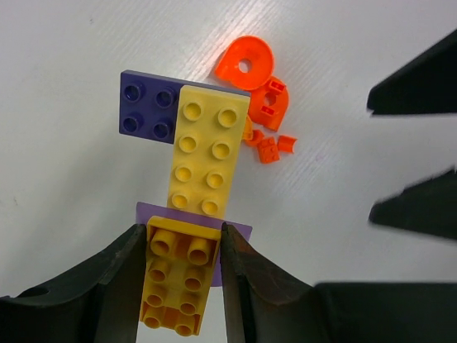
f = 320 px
> How much jaw opening does the yellow brick at pixel (211, 115) require in inches? Return JSON.
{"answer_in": 1.2}
> What's the camera depth reading for the yellow brick at pixel (211, 115) in inches? Return JSON.
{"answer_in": 5.6}
> In the real world, how long is the yellow brick at pixel (211, 115) in inches? Return JSON.
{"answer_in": 2.3}
